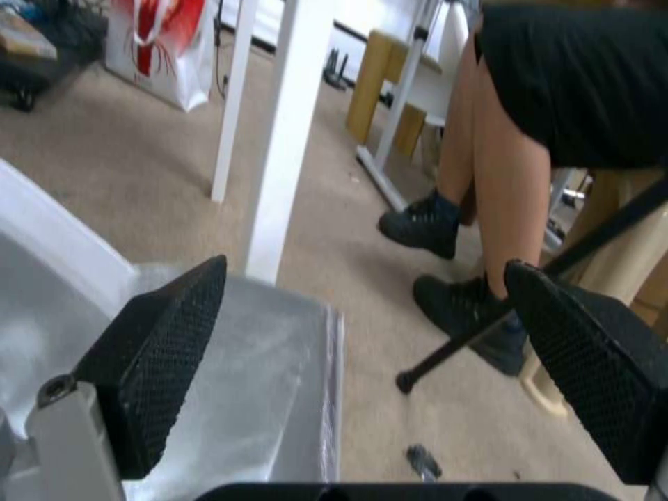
Which is farther out, the spot at [177, 348] or the spot at [307, 27]?
spot at [307, 27]
How far back from the lens is the spot at [484, 461]? Give it in cm. Number only.
60.4
Which of the spot at [107, 181] and the spot at [559, 316] is the camera farther from?
spot at [107, 181]
I need to know: is the spot at [529, 181] over 150 cm from the camera?
no
